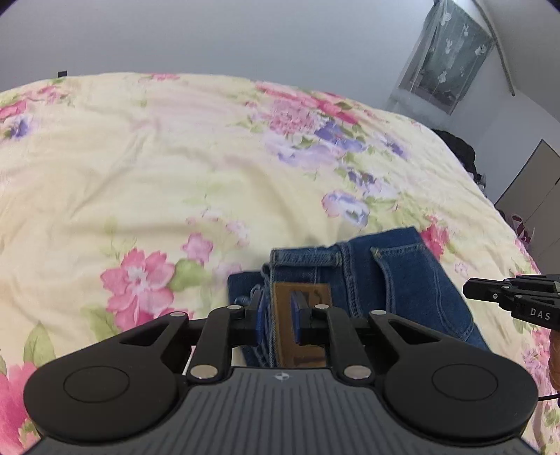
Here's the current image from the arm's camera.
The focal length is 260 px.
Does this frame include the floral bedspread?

yes

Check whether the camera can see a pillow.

no

